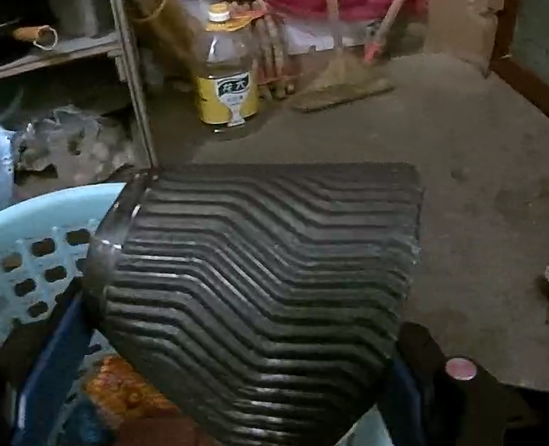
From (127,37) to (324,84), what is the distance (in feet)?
2.112

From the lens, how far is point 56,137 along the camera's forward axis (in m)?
0.909

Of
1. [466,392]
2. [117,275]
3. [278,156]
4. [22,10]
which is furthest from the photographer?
[278,156]

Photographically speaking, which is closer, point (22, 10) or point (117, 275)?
point (117, 275)

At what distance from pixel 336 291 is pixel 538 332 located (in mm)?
842

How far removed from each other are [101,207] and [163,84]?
38.46 inches

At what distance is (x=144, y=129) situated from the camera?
0.868 metres

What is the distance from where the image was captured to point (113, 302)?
9.5 cm

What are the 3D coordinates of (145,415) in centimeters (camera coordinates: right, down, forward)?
(-10.1, 16.3, 33.1)

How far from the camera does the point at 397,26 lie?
1.320 meters

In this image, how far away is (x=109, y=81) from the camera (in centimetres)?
95.3

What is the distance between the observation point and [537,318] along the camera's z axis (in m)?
0.753

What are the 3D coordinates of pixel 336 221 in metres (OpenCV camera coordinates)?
(0.014, 0.000, 0.097)

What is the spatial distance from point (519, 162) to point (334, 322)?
1189mm

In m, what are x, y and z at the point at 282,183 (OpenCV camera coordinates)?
(0.002, -0.009, 0.105)

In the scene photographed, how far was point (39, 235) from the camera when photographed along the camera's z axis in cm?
23.7

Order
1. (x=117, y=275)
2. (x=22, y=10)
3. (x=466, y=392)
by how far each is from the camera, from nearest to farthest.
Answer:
(x=466, y=392) → (x=117, y=275) → (x=22, y=10)

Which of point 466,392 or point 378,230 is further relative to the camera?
point 378,230

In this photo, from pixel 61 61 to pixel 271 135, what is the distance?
55.9 centimetres

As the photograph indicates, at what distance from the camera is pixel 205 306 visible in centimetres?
9.2

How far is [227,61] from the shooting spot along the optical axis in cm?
99.8

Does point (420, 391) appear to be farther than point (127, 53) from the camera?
No

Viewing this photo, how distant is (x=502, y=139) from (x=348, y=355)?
1.244m
